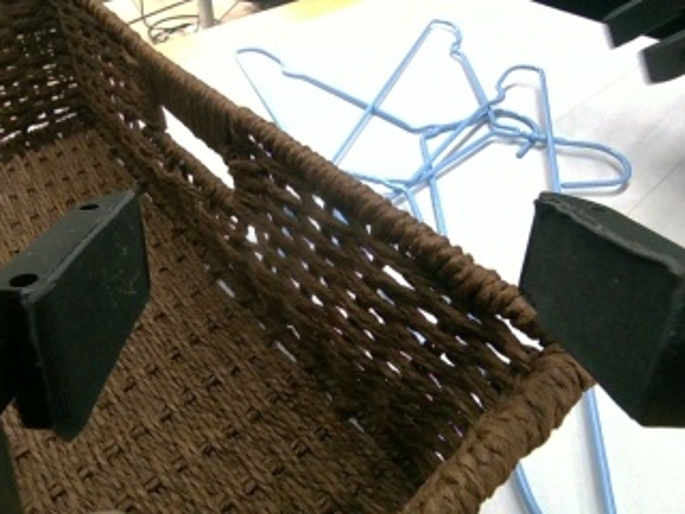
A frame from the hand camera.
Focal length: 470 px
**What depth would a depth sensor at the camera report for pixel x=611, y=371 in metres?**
Somewhere near 0.078 metres.

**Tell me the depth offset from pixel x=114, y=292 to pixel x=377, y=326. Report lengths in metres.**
It's 0.081 metres deeper.

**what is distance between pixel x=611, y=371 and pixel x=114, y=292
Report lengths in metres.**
The distance is about 0.086 metres.

